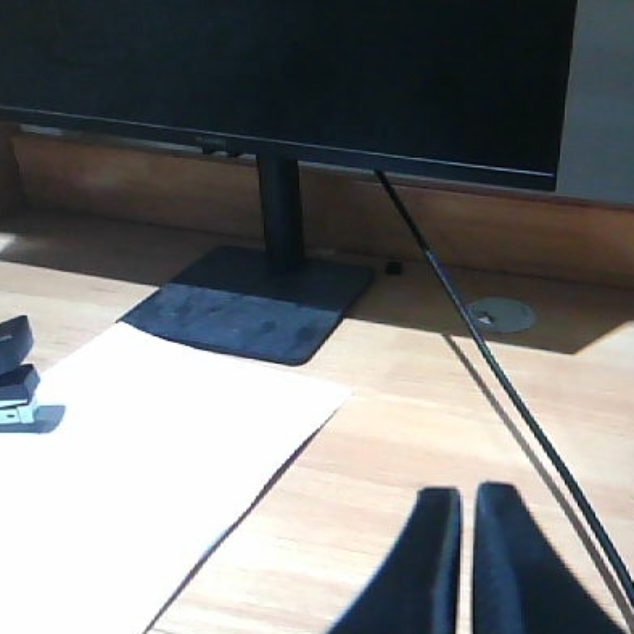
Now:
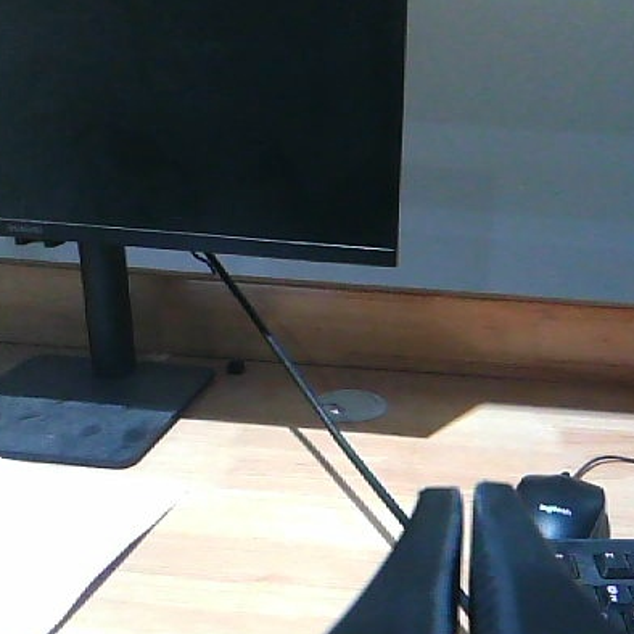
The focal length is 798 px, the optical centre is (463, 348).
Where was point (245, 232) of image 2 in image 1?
[409, 151]
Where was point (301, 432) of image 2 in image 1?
[454, 340]
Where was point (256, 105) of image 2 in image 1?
[425, 23]
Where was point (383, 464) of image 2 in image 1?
[529, 379]
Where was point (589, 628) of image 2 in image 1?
on the gripper
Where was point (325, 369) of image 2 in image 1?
[478, 273]
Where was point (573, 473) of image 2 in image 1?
out of view
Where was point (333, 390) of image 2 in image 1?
[485, 297]
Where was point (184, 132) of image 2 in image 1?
[355, 50]
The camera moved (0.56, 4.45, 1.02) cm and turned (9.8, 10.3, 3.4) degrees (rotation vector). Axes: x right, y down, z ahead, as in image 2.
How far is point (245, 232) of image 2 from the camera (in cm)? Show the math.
Match in image 1: (409, 151)
Lens distortion: small
Without the rotation = (409, 151) rotated by (-9.8, -10.3, -3.4) degrees = (257, 296)
Disparity in y = 296 - 232 = 64 px
Pixels from centre = 296 - 348 = -52 px
Depth = (focal length · move down - pixels from centre · move ahead) / disparity = (798 · 4.45 - (-52) · 1.02) / 64 = (3551.1 - (-53.04)) / 64 = 3604.14 / 64 = 56.3 cm
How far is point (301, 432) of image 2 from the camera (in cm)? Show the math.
Match in image 1: (454, 340)
Lens distortion: small
Without the rotation = (454, 340) rotated by (-9.8, -10.3, -3.4) degrees = (311, 484)
Disparity in y = 484 - 432 = 52 px
Pixels from centre = 484 - 348 = 136 px
Depth = (focal length · move down - pixels from centre · move ahead) / disparity = (798 · 4.45 - 136 · 1.02) / 52 = (3551.1 - 138.72) / 52 = 3412.38 / 52 = 65.6 cm
